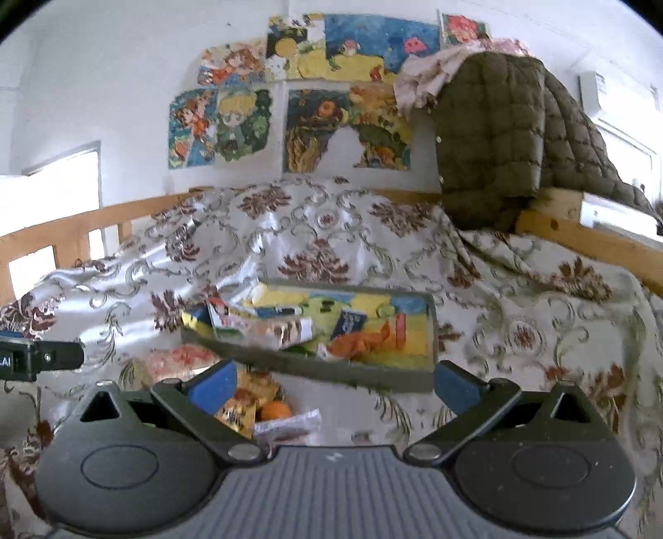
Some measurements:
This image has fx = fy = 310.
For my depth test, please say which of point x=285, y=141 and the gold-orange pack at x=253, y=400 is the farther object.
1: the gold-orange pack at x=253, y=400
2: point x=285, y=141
2: point x=285, y=141
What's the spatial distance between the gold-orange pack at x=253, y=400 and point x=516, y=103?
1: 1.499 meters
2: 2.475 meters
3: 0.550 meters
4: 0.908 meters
4: 0.908 meters
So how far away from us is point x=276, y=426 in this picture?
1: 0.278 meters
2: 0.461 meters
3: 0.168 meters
1: 0.278 meters
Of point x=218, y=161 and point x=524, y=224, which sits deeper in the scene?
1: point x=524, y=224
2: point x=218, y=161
2: point x=218, y=161
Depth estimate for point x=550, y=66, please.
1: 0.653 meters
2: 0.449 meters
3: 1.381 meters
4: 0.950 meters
4: 0.950 meters
